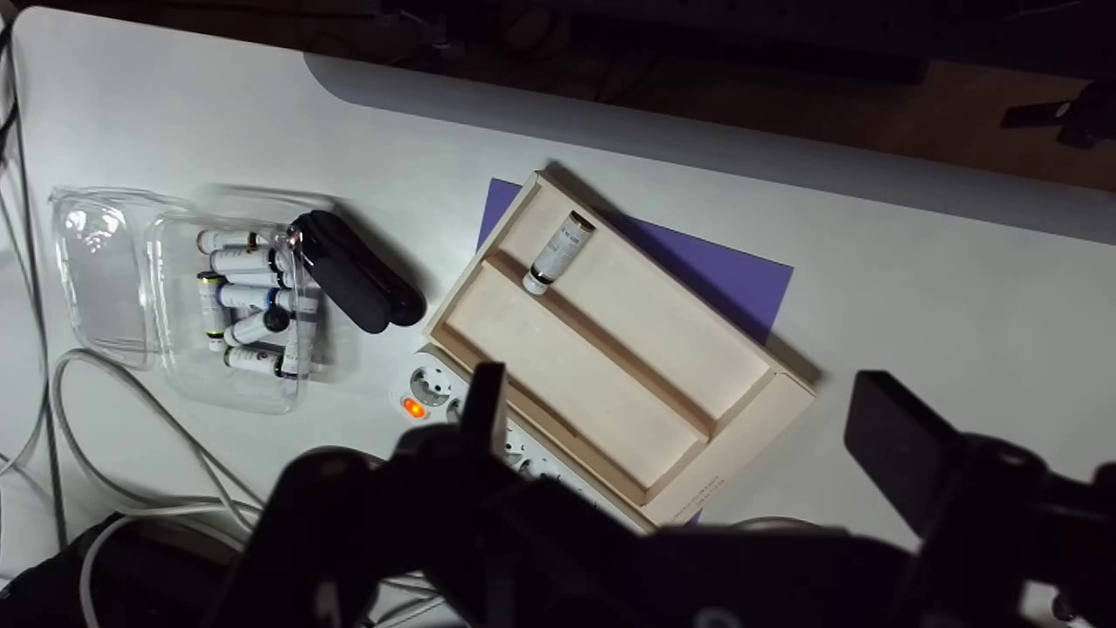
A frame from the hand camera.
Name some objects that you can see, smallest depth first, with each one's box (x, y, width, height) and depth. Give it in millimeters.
1. small paint tube: [521, 212, 74, 84]; 510 mm
2. purple paper sheet: [477, 179, 316, 165]; 513 mm
3. wooden tray: [426, 173, 387, 355]; 546 mm
4. small paint tube: [210, 248, 80, 27]; 582 mm
5. white power strip: [390, 346, 253, 187]; 588 mm
6. small paint tube: [223, 307, 66, 40]; 595 mm
7. small paint tube: [225, 272, 68, 16]; 595 mm
8. small paint tube: [282, 297, 36, 82]; 601 mm
9. small paint tube: [196, 229, 82, 26]; 603 mm
10. small paint tube: [217, 283, 78, 29]; 614 mm
11. small paint tube: [197, 271, 32, 81]; 626 mm
12. small paint tube: [223, 346, 60, 31]; 632 mm
13. clear plastic container: [51, 186, 278, 228]; 649 mm

